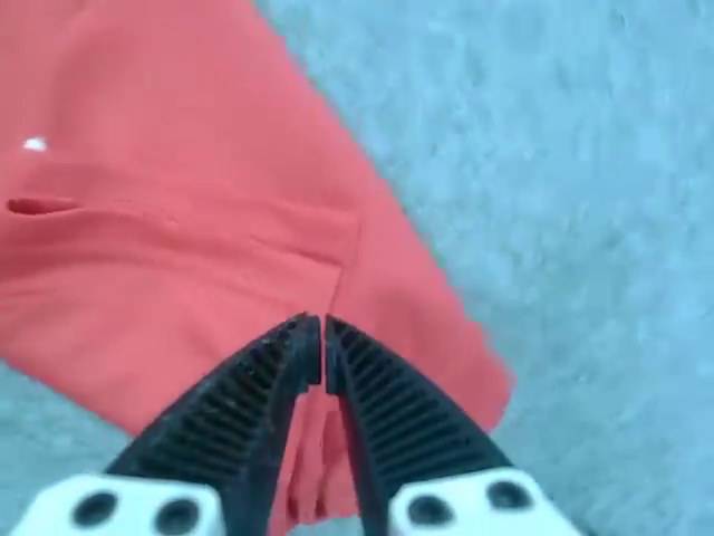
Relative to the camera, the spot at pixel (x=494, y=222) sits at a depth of 19.4 cm.
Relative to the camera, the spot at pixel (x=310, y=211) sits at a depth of 17.0 cm.
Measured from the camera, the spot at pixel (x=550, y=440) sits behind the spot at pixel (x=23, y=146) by 6.2 cm.
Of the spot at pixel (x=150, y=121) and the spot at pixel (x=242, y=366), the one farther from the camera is the spot at pixel (x=150, y=121).
